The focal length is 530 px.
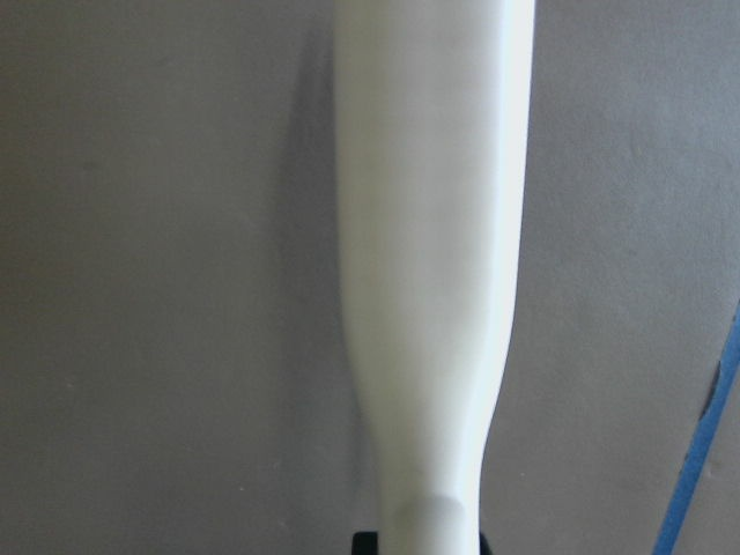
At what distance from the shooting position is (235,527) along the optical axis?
237 mm

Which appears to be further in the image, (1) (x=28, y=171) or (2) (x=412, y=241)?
(1) (x=28, y=171)

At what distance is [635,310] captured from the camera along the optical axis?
0.777 ft

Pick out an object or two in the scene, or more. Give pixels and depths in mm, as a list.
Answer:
- brush handle (435, 254): 119 mm

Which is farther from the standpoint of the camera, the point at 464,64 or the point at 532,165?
the point at 532,165

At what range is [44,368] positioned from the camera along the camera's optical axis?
218 millimetres

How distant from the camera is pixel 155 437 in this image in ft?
0.74

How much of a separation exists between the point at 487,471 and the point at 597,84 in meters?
0.17

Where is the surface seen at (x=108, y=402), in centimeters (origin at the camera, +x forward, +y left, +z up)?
(22.3, 11.0, -5.3)

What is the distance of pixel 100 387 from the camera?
0.727ft

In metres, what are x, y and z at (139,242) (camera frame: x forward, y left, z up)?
(0.213, 0.092, 0.013)

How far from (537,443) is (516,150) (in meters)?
0.16

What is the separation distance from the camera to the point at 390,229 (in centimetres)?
12.0

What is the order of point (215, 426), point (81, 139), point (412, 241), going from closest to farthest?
point (412, 241)
point (81, 139)
point (215, 426)

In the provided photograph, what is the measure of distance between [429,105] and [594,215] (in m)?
0.14

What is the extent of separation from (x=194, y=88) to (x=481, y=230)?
0.14 meters

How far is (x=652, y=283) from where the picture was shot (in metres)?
0.23

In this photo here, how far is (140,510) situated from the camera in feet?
0.76
